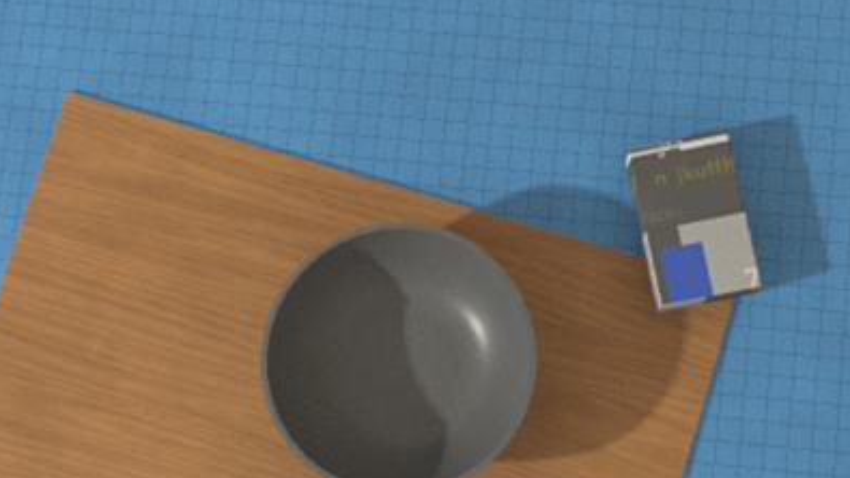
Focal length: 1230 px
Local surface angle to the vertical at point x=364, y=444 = 51 deg
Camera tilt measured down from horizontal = 77 deg
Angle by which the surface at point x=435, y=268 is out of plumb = 42 deg
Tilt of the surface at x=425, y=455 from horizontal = 42 deg
